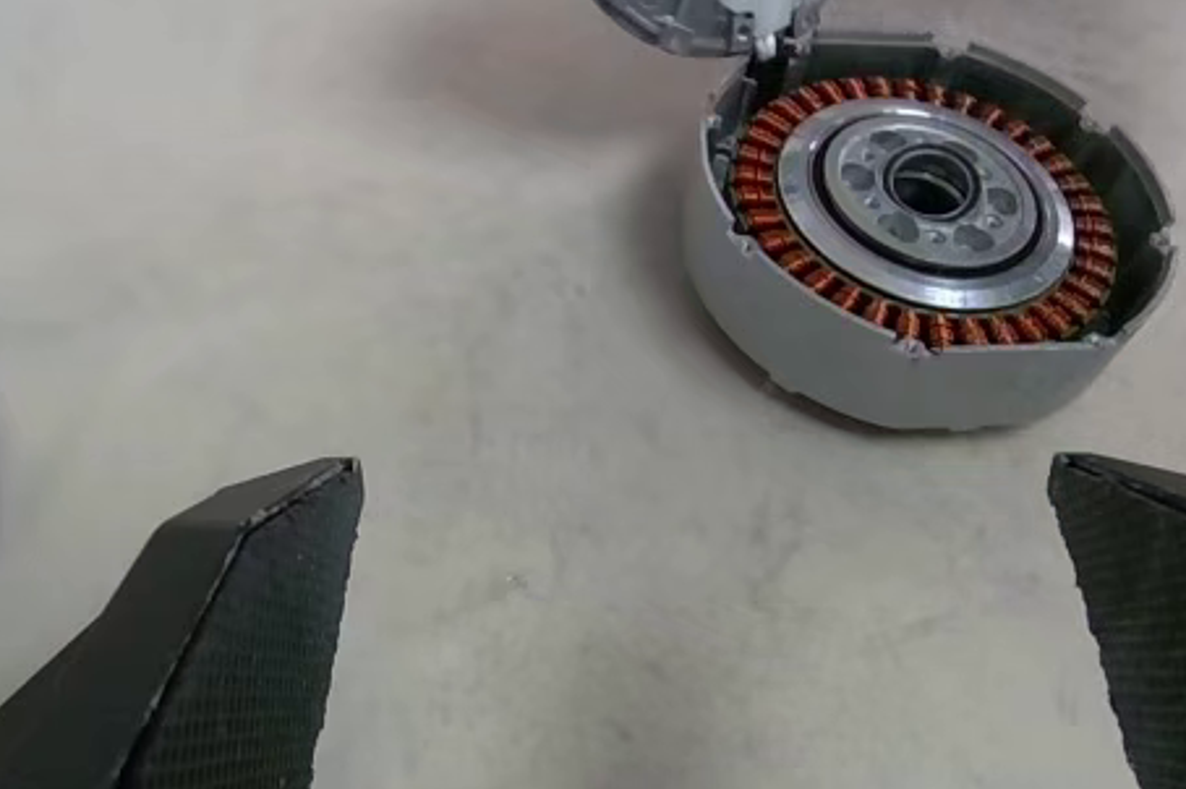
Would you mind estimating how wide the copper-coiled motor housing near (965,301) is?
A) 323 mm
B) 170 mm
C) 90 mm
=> C) 90 mm
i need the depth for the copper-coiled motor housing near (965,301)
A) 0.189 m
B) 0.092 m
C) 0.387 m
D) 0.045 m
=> A) 0.189 m
